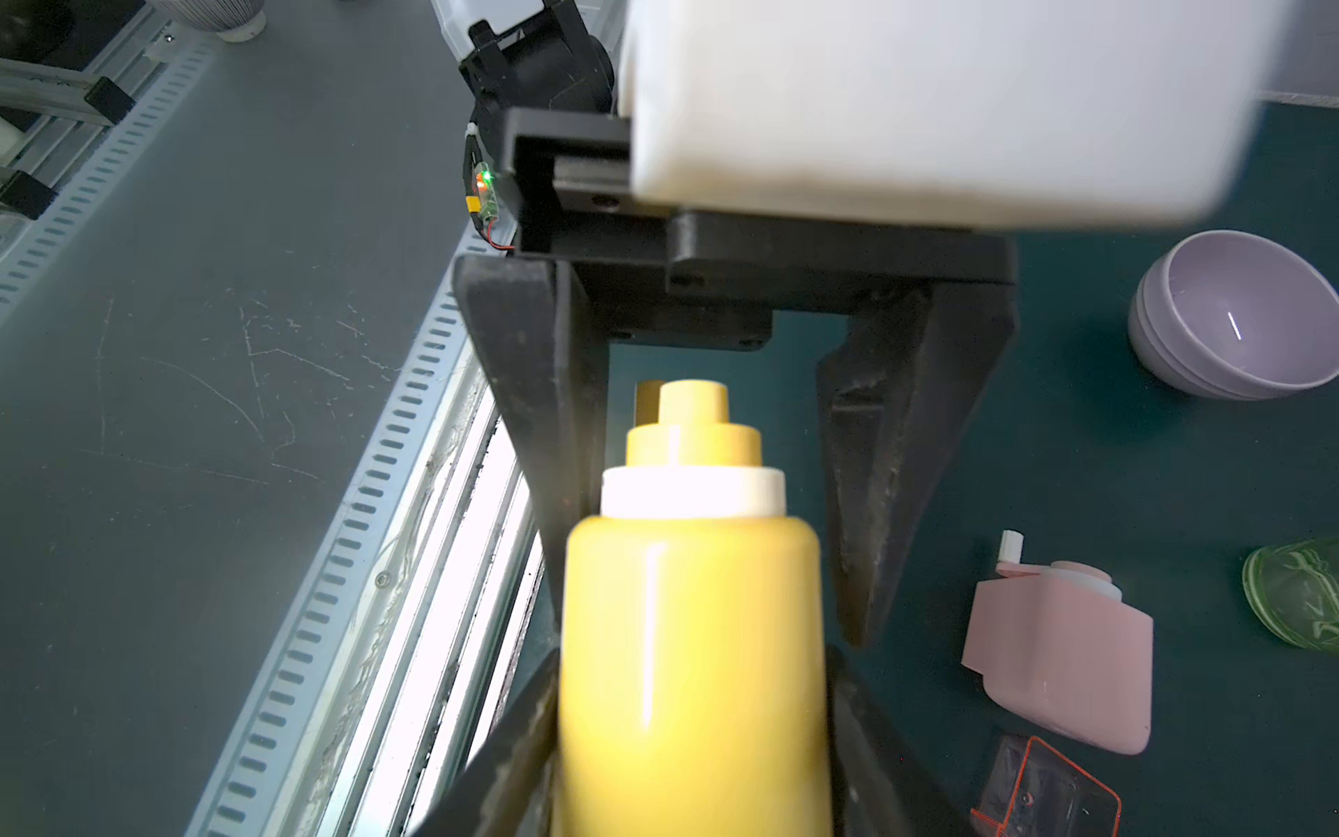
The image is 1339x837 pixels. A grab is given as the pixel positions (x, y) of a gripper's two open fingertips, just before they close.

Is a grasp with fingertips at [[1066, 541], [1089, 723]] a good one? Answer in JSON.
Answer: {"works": false, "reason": "finger_hits_object"}

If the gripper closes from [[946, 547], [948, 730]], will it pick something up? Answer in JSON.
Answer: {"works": false, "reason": "misses"}

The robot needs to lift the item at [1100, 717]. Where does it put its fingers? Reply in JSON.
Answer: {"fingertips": [[1036, 554], [1044, 738]]}

